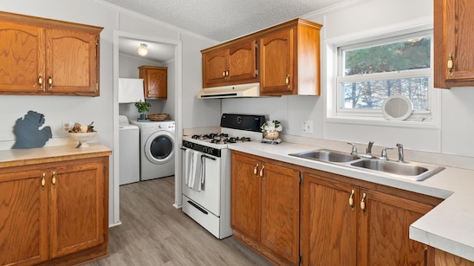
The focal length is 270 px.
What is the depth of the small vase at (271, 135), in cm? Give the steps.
Edge pixels: (263, 134), (279, 134)
Real size ≈ 17.6 cm
Size in pixels = 279 - 263 = 16 px
Distance = focal length × real size / size in pixels = 270 × 17.6 / 16 = 297.0 cm
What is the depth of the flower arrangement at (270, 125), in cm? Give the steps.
Edge pixels: (261, 126), (282, 127)
Real size ≈ 22.8 cm
Size in pixels = √((282 - 261)² + (127 - 126)²) = 21 px
Distance = focal length × real size / size in pixels = 270 × 22.8 / 21 = 293.1 cm
